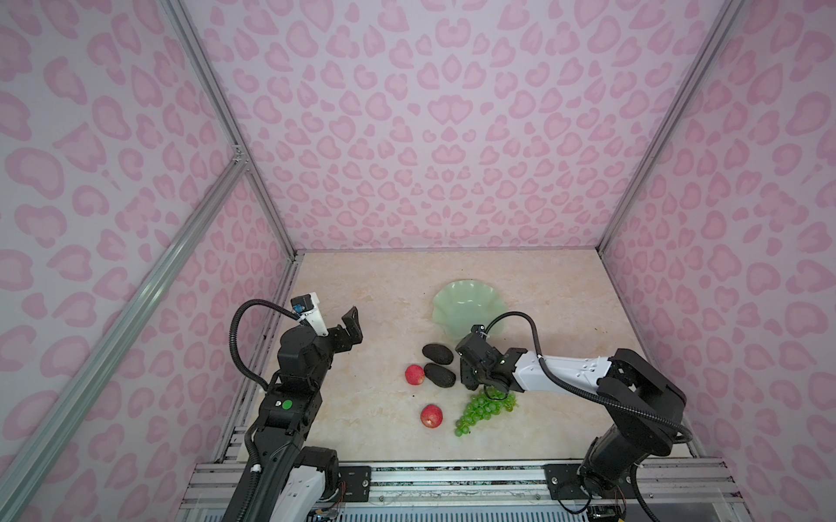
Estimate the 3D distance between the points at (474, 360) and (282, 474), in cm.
40.7
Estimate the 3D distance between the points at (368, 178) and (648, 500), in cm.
111.0
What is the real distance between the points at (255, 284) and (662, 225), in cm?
127.0
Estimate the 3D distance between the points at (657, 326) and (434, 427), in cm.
74.8
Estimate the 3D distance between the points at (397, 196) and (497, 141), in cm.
36.0
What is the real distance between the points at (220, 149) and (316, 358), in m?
0.680
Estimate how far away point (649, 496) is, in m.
0.729
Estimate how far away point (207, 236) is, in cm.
83.8
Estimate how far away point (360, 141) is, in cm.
95.0
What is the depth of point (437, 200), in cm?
110.3
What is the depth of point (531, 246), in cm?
126.2
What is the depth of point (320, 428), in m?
0.835
